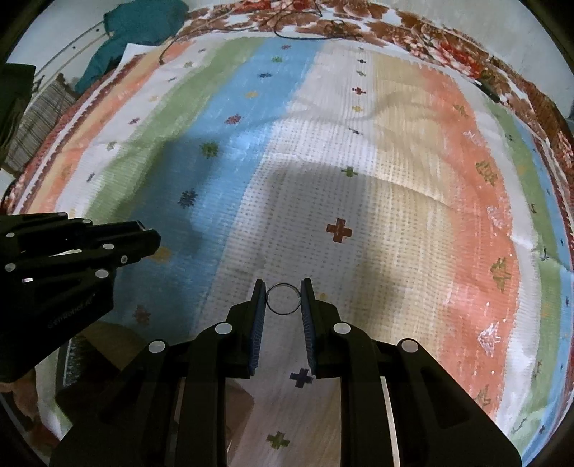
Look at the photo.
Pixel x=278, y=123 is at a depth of 22.0 centimetres.
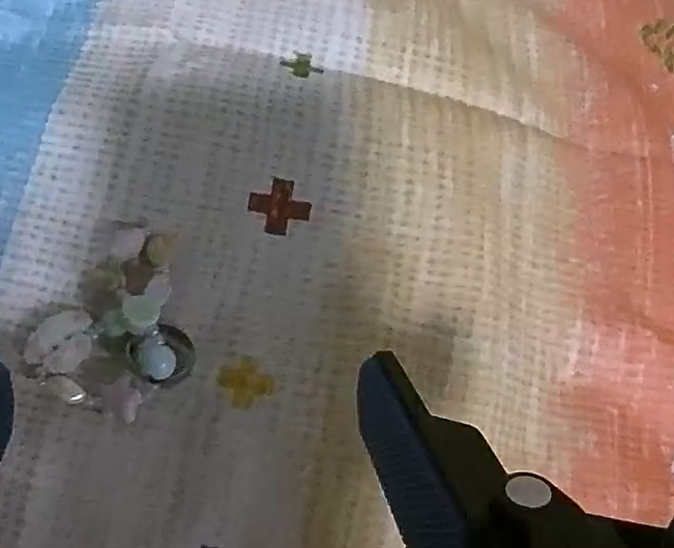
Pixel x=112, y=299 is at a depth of 18.4 centimetres.
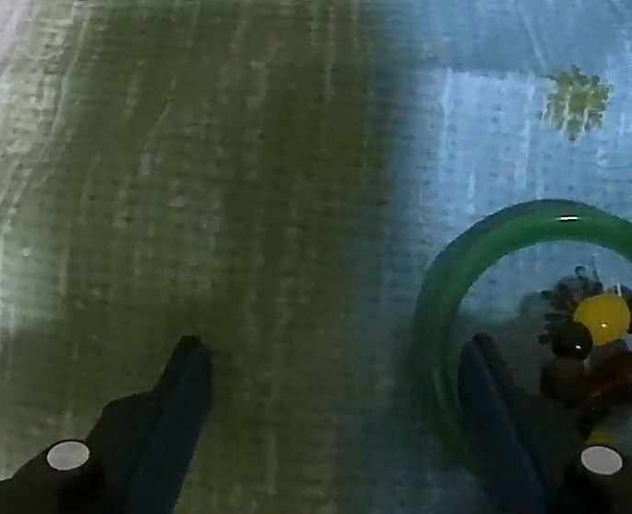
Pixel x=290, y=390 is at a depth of 12.2 centimetres.
